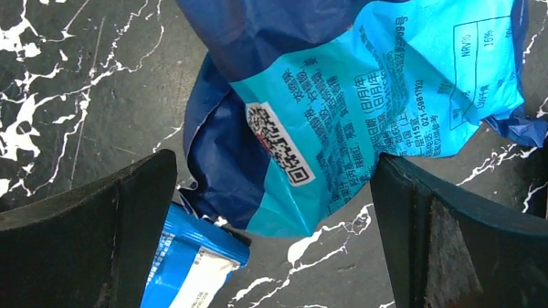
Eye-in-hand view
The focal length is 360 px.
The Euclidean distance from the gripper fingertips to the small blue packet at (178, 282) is 8.8 cm.
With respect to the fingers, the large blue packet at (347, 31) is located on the right.
